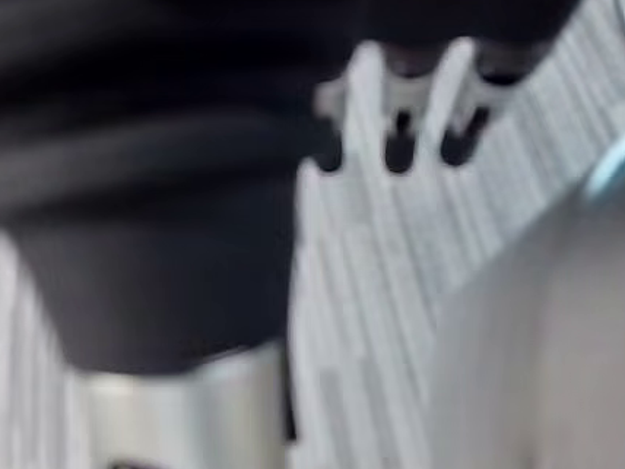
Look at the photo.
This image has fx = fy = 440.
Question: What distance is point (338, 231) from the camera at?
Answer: 28.9 inches

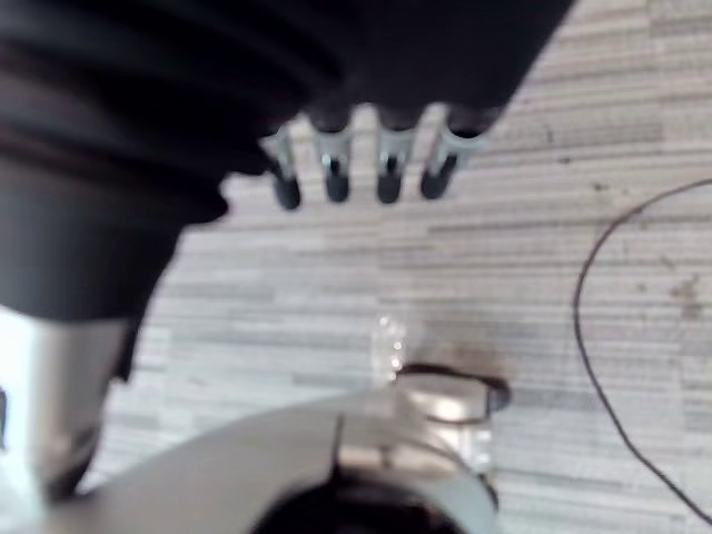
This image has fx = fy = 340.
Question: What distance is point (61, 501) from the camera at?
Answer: 4.0 inches

